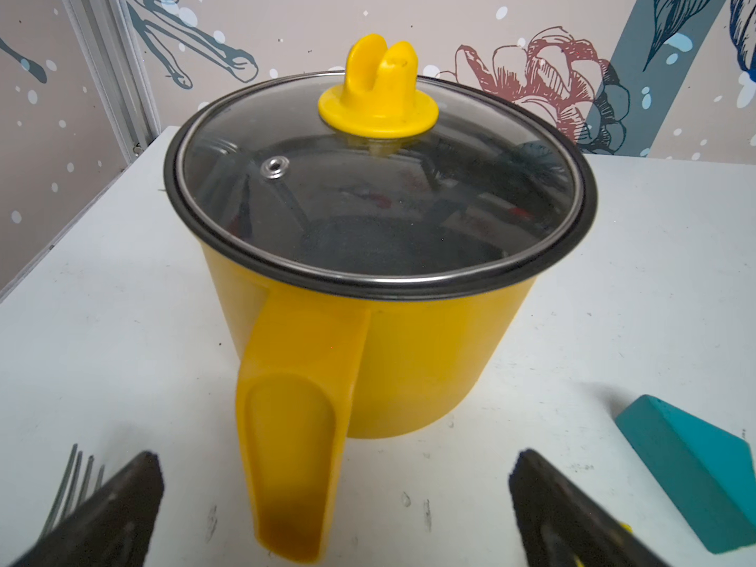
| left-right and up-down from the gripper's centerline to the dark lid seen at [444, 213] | 3.4 centimetres right and 5.2 centimetres up |
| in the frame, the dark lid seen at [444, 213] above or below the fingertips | above |
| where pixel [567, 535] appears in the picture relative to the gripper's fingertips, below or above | below |
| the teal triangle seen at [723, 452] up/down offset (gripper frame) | 5.4 centimetres down |
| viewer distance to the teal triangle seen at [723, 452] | 15.9 centimetres |
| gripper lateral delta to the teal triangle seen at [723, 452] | 17.3 centimetres right |
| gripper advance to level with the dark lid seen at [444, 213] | 4.3 centimetres |
